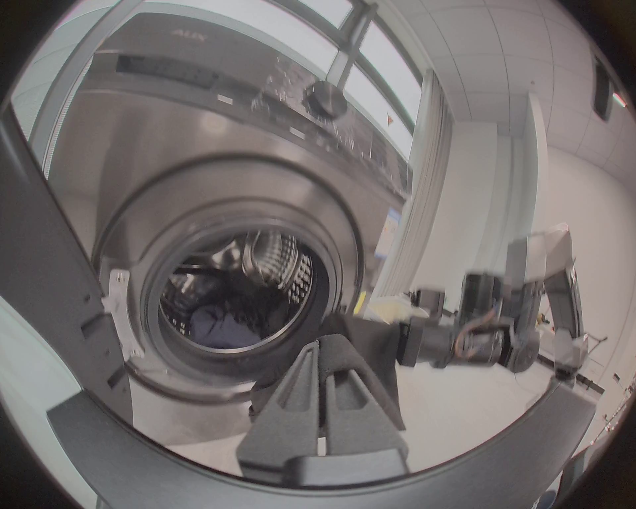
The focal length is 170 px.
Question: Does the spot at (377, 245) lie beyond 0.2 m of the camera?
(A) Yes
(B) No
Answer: A

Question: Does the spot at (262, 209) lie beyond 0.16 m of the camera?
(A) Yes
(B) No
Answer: A

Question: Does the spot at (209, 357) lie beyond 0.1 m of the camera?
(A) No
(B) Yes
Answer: B

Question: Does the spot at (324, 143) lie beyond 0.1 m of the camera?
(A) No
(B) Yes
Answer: B

